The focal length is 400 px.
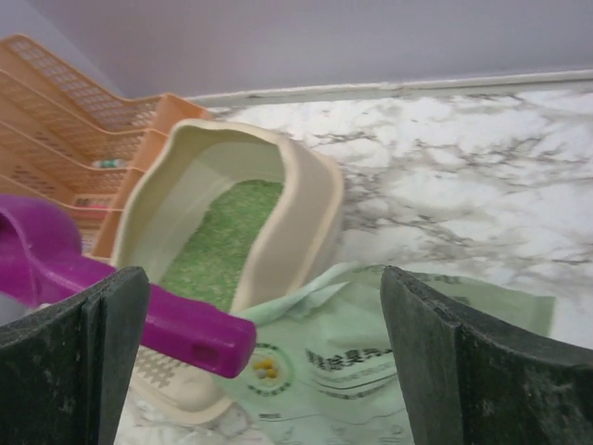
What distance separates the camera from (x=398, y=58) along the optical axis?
0.608 m

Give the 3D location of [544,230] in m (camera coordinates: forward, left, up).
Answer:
(0.450, -0.271, -0.009)

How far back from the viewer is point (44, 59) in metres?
0.715

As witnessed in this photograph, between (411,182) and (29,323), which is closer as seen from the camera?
(29,323)

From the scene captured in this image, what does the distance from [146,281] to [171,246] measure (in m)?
0.503

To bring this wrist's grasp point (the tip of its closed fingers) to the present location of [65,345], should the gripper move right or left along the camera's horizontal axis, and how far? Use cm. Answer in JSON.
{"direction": "left", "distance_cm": 4.1}

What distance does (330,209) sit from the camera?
1.532 ft

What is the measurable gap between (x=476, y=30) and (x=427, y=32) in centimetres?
6.1

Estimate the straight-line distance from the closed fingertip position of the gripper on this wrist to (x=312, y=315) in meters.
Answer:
0.135

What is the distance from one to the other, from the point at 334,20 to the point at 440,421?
0.592 m

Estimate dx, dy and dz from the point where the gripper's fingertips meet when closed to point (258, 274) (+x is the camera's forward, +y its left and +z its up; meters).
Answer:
(0.260, 0.027, -0.033)

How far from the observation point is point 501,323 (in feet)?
0.309

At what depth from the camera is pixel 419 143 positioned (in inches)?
22.35

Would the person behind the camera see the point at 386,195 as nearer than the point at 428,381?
No

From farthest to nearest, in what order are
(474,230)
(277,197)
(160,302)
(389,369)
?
(277,197) > (474,230) > (389,369) > (160,302)

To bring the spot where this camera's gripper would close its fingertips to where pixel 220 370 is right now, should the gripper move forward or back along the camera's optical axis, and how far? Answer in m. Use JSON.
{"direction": "forward", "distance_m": 0.020}

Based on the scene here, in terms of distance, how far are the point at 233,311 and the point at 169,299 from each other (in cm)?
23.6

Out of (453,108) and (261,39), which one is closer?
(453,108)

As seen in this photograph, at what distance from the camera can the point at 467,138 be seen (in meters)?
0.541

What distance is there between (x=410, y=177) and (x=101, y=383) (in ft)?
1.634

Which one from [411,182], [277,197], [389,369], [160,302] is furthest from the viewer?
[277,197]

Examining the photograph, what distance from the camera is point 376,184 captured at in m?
0.564

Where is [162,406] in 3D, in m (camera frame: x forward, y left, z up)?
(0.438, 0.150, -0.205)

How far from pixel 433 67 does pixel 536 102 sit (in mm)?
150

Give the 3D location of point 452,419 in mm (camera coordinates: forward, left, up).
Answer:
(90, -35, -44)

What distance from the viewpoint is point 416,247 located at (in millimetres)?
499

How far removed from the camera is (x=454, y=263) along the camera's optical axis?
471 mm
